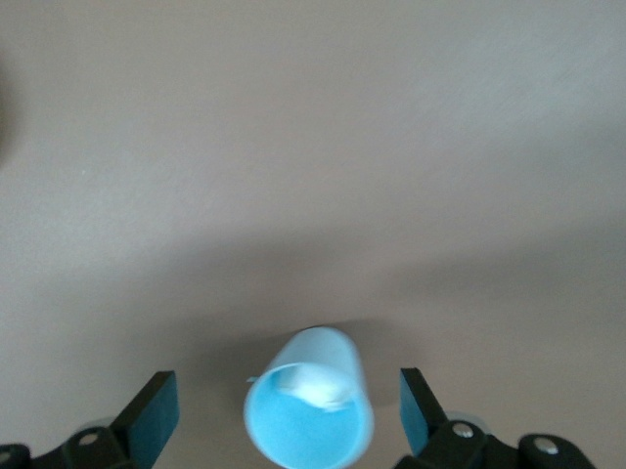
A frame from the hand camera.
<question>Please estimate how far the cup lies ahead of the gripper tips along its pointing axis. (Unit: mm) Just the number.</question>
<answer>94</answer>
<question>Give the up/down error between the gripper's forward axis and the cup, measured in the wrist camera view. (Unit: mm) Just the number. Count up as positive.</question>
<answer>-75</answer>
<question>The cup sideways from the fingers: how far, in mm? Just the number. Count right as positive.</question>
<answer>+6</answer>
